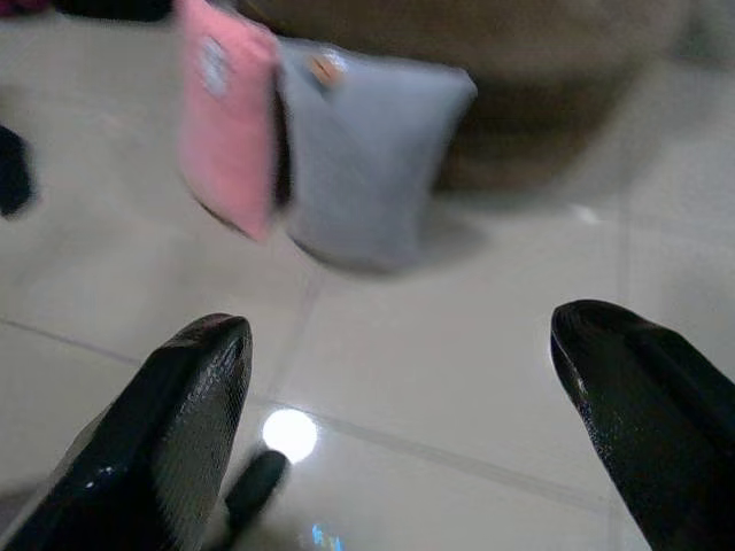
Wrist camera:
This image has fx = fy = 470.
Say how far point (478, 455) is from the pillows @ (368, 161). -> 0.516 m.
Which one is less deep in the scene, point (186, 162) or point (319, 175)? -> Point (319, 175).
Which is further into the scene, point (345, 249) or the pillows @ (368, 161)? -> Point (345, 249).
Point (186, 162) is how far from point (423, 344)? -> 0.631 m.
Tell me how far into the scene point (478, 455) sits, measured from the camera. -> 0.776 m.
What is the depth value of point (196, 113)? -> 0.890 m.
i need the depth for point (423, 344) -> 0.868 m.
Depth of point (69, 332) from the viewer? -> 0.890 m.
